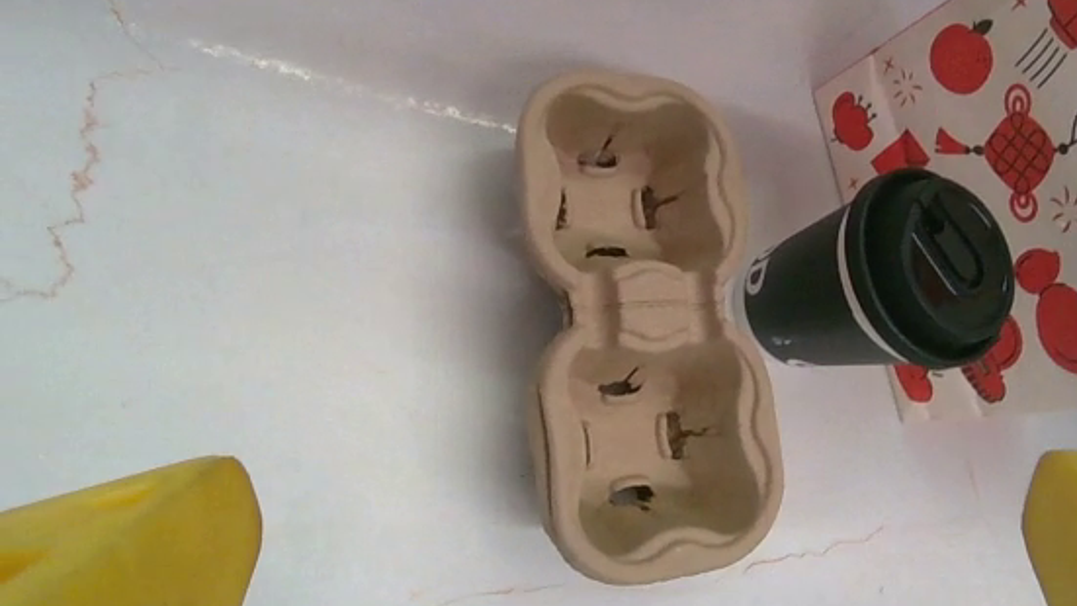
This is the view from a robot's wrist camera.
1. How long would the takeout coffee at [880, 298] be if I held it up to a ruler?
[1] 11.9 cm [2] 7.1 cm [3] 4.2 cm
[1]
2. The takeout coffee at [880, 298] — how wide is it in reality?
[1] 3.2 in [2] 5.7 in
[1]
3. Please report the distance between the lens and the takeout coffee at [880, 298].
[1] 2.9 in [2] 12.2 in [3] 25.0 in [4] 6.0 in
[2]
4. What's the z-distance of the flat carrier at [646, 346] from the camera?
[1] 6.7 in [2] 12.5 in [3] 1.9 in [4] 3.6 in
[2]
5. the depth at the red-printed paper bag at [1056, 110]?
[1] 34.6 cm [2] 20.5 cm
[1]
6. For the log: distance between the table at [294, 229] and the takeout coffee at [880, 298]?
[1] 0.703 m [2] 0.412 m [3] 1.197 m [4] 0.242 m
[4]
